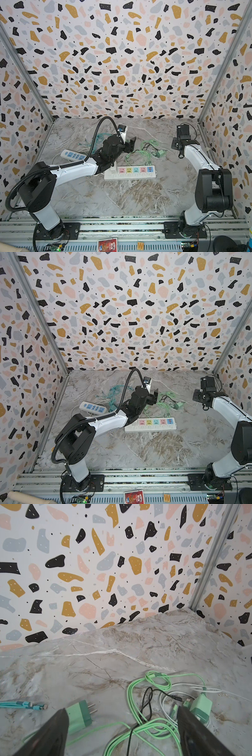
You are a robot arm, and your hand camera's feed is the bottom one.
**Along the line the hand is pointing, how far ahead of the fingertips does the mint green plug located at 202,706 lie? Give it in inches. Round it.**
5 in.

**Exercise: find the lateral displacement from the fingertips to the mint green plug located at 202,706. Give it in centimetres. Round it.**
15 cm right.

